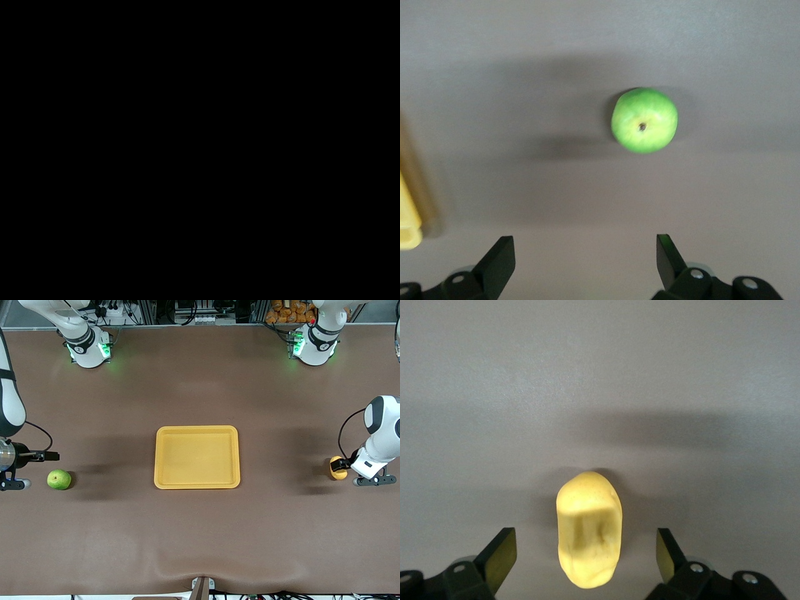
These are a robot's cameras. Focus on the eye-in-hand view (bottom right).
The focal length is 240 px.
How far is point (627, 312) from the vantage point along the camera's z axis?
0.630 ft

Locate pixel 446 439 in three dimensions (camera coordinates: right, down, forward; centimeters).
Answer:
(-13.9, -1.2, 21.4)

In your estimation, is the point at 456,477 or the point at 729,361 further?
the point at 456,477

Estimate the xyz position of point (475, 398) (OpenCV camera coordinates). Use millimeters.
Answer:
(-109, -47, 207)

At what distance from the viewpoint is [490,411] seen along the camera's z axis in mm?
209

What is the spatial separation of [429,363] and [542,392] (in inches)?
3.92

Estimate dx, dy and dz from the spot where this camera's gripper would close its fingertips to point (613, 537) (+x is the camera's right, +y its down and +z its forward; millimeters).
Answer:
(18, -2, 9)

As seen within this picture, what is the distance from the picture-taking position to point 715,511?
21.3 cm

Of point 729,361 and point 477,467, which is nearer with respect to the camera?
point 729,361

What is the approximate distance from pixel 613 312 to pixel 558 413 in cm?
9.3

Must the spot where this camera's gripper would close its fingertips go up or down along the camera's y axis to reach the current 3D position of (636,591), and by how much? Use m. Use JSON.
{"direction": "down", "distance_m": 0.069}

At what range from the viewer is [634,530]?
0.719ft

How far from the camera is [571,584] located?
230 millimetres

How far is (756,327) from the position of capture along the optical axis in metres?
0.189

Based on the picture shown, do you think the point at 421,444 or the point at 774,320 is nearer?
the point at 774,320

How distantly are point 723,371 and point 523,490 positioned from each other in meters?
0.198

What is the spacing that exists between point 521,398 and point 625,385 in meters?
0.089

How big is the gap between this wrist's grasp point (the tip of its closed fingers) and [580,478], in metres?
0.047

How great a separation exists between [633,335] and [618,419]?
68 mm

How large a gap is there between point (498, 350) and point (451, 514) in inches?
6.09

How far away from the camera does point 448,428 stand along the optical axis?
0.213 metres

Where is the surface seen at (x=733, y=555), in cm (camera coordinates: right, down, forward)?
(12.0, 9.4, 21.9)

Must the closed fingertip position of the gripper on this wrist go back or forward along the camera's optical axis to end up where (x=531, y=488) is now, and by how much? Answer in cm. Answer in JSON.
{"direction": "forward", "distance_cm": 5.3}

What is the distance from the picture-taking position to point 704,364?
0.641 feet

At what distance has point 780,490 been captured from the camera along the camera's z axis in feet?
0.683
